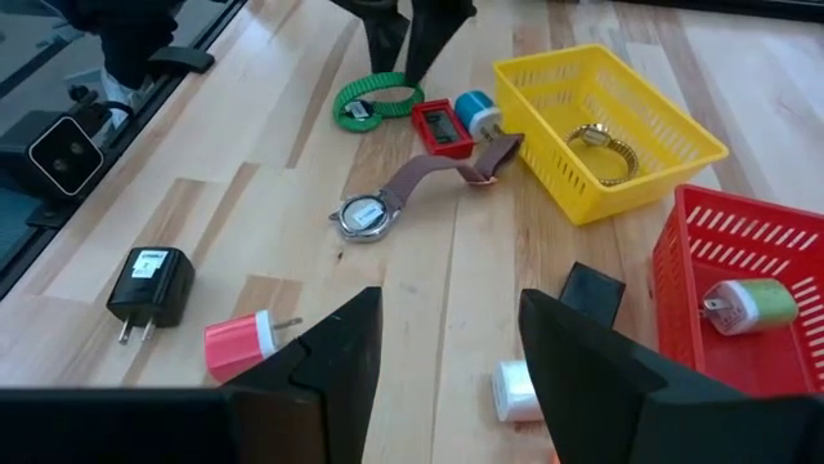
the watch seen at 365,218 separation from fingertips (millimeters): 196
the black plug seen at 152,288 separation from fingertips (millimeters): 201
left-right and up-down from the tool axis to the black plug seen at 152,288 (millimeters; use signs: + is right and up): -157, -55
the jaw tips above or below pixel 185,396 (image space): above
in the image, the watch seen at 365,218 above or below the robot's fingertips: above
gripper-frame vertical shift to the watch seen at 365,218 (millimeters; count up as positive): -39
